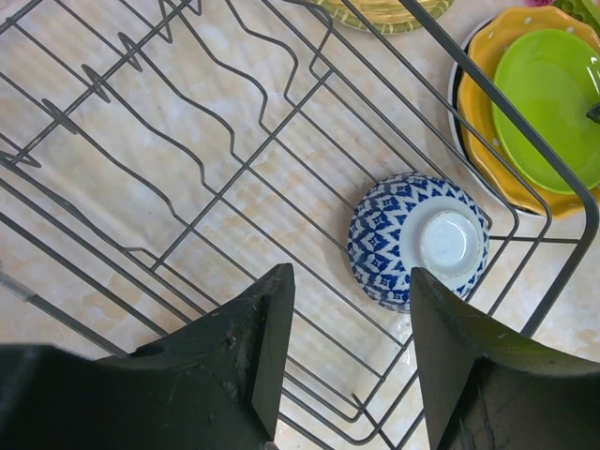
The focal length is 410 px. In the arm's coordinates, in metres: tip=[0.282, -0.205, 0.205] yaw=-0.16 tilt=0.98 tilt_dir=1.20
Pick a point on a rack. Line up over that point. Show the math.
Rack: at (81, 66)
Going straight down, the gripper lands at: (280, 266)
Gap right in the picture: about -0.144 m
Gap up in the picture: about 0.142 m
Picture right, in the arm's axes = (cos(yaw), sin(yaw)) = (cos(-0.16), sin(-0.16)) = (0.987, -0.159)
Picture up, in the arm's axes = (-sin(yaw), cos(yaw)) = (0.159, 0.987)
Move = gap right * picture right + gap up * picture up = -0.144 * (0.987, -0.159) + 0.142 * (0.159, 0.987) = (-0.120, 0.163) m
New position = tip + move = (0.282, -0.205) + (-0.120, 0.163) = (0.162, -0.042) m
Distance to move = sqrt((-0.120)^2 + 0.163^2) = 0.202 m
Already lined up (within 0.02 m)? 0.202 >= 0.02, so no
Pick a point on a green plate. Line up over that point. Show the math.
Green plate: at (553, 79)
Going straight down, the gripper lands at: (280, 266)
Gap right in the picture: about 0.245 m
Gap up in the picture: about 0.174 m
Picture right, in the arm's axes = (cos(yaw), sin(yaw)) = (cos(-0.16), sin(-0.16)) = (0.987, -0.159)
Picture up, in the arm's axes = (-sin(yaw), cos(yaw)) = (0.159, 0.987)
Move = gap right * picture right + gap up * picture up = 0.245 * (0.987, -0.159) + 0.174 * (0.159, 0.987) = (0.269, 0.133) m
New position = tip + move = (0.282, -0.205) + (0.269, 0.133) = (0.551, -0.072) m
Distance to move = sqrt(0.269^2 + 0.133^2) = 0.300 m
Already lined up (within 0.02 m)? 0.300 >= 0.02, so no
